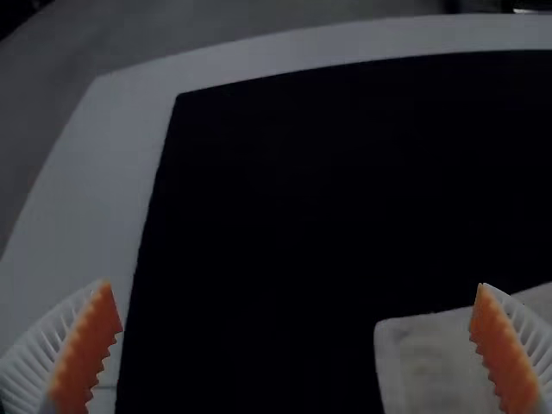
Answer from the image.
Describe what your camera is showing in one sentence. In a dimly lit view, two white-ribbed gripper fingers with orange pads are held open above a pale table covered by a large black sheet, with a light-coloured cloth at the lower right.
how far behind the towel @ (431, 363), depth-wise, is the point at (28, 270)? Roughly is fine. Approximately 7 in.
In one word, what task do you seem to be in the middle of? Unclear
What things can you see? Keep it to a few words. White table, black cloth-like sheet, pale cloth, gripper fingers
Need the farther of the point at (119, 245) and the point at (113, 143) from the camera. The point at (113, 143).
